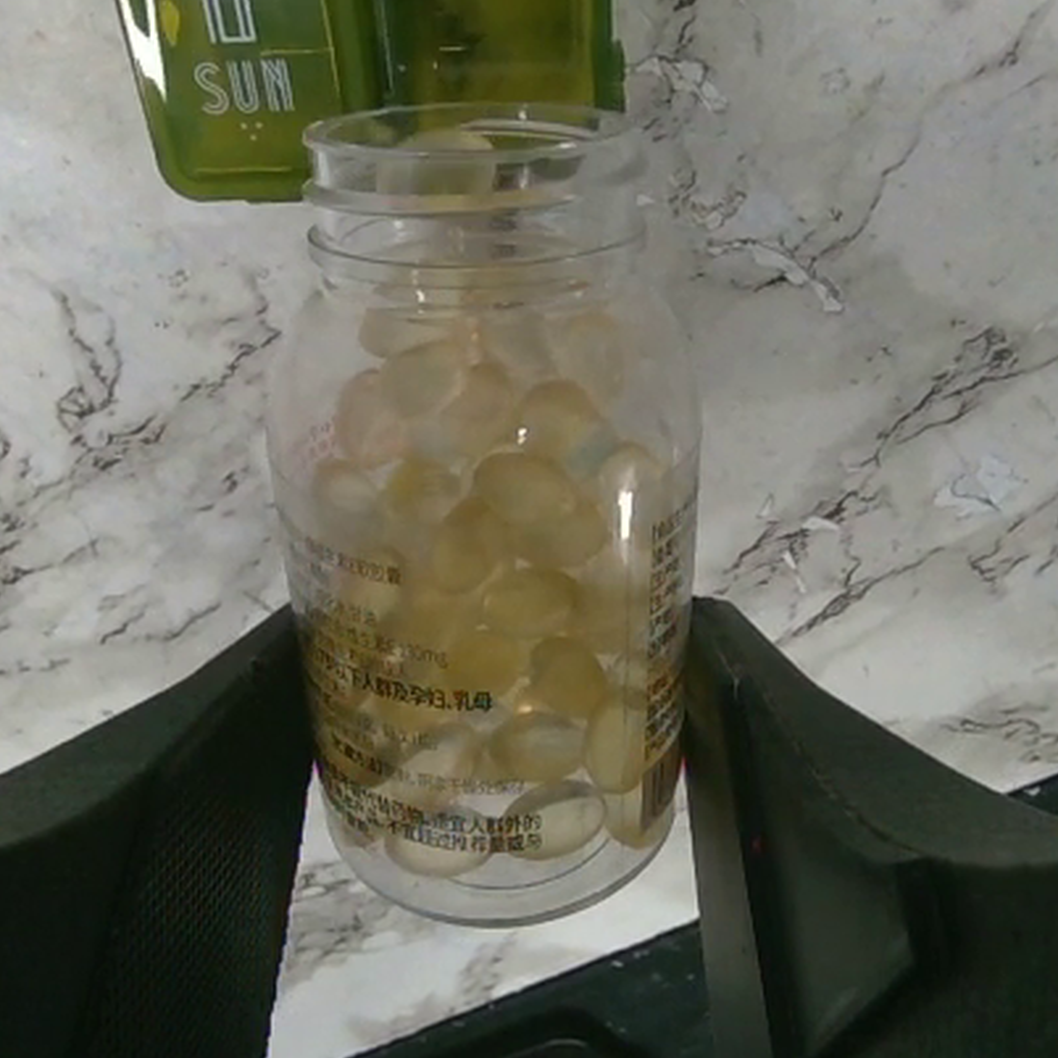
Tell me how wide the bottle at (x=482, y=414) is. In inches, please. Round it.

Best guess: 2 inches.

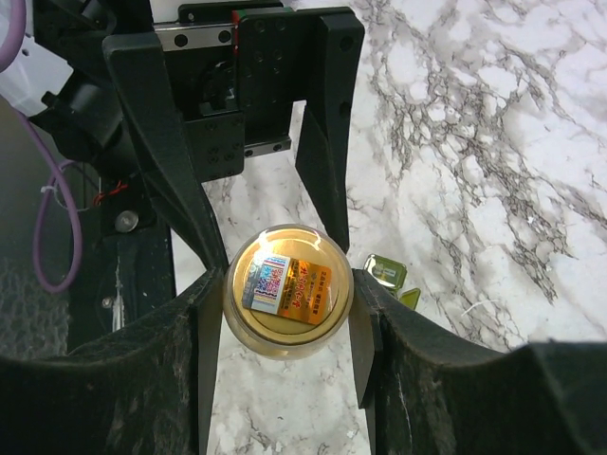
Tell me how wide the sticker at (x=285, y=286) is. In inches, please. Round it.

Best guess: 1 inch.

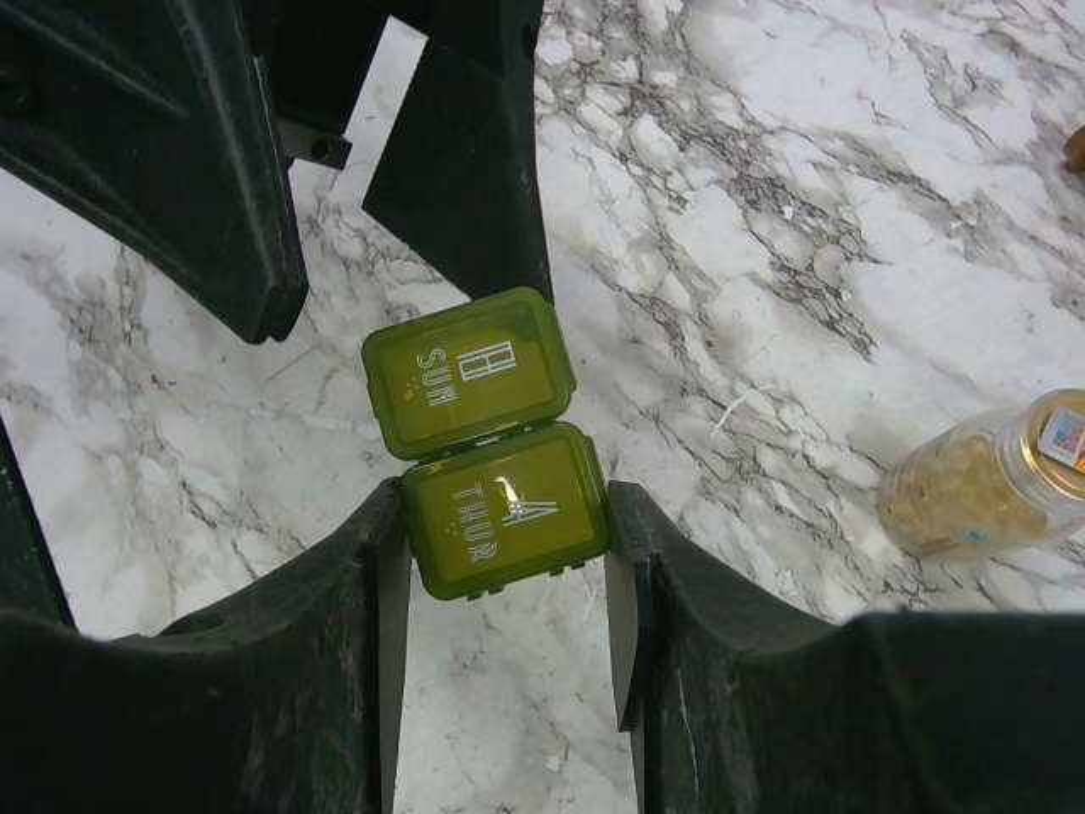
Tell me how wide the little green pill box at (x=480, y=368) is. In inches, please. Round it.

Best guess: 1 inch.

